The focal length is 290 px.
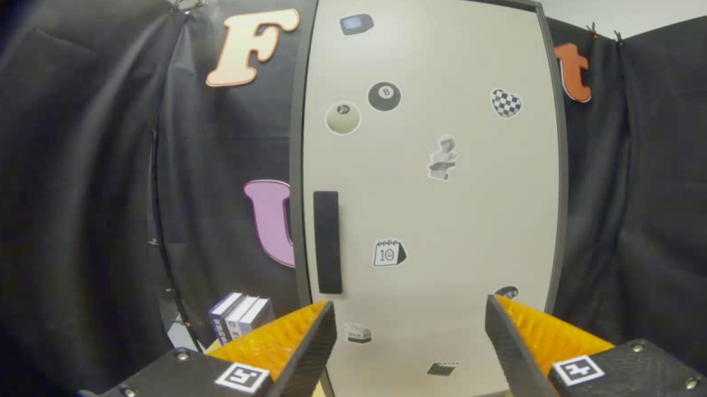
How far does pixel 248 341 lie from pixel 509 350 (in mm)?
104

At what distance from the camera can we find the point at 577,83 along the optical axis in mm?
457

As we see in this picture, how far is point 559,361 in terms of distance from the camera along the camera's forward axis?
65 mm

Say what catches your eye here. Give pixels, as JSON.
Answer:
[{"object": "black vertical handle", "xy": [328, 242]}, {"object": "tall pale cabinet", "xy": [428, 195]}]

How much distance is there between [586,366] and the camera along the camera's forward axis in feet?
0.170

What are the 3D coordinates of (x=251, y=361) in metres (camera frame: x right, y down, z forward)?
(-0.039, 0.065, 0.084)

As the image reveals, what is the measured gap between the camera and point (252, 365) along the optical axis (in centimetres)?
8.2

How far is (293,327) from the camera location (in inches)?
4.53

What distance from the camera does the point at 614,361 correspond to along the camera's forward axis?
0.047 meters

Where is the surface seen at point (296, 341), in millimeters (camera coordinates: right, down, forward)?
(-26, 64, 103)

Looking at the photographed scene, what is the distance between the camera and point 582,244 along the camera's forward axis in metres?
0.473

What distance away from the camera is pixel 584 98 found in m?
0.460
